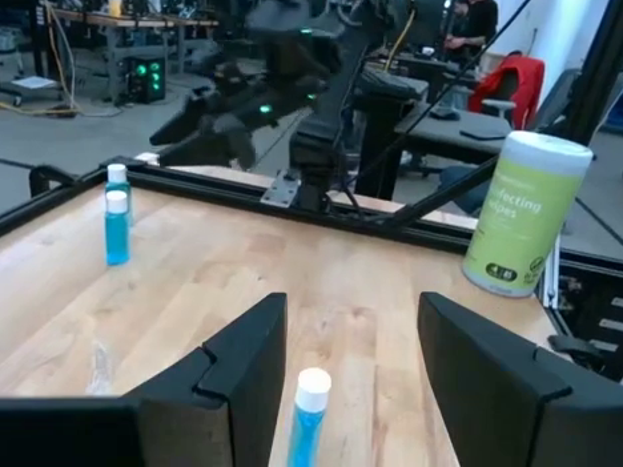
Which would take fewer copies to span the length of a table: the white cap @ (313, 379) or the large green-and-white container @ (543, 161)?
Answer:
The large green-and-white container
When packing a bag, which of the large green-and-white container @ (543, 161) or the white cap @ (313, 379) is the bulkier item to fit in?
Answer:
The large green-and-white container
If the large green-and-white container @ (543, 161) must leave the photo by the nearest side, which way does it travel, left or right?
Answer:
Right
